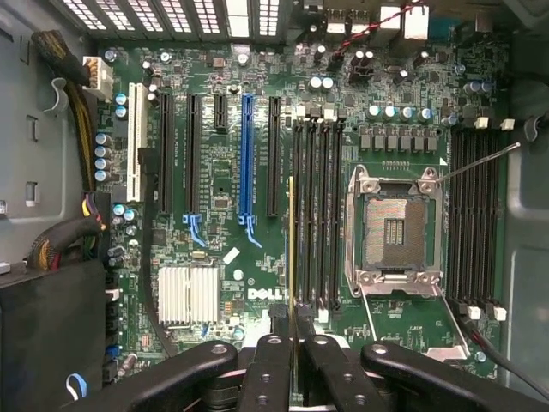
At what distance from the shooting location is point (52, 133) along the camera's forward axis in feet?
0.709

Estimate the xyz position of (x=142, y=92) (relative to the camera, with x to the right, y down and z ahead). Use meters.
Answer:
(-0.095, -0.086, 0.245)

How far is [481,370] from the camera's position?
272 millimetres

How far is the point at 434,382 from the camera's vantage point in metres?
0.086

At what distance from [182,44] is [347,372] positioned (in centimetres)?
25.6

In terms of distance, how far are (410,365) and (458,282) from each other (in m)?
0.207

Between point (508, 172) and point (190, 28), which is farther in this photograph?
point (508, 172)

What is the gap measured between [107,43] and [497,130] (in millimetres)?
305

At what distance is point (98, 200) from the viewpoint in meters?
0.237

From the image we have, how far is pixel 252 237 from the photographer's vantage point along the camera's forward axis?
0.259 metres

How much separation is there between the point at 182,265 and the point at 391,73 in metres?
0.222

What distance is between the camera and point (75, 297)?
0.198m

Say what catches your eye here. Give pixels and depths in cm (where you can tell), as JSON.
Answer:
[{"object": "CPU socket", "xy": [393, 230], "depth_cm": 26.4}, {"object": "ram", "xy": [292, 249]}, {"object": "motherboard", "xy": [223, 197], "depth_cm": 26.1}]

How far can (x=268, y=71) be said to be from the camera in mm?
261

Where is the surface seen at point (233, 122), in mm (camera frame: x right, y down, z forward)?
(-31, -68, 260)

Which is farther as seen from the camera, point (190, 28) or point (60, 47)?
point (190, 28)

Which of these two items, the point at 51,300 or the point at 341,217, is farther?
the point at 341,217

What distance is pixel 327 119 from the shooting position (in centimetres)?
24.4
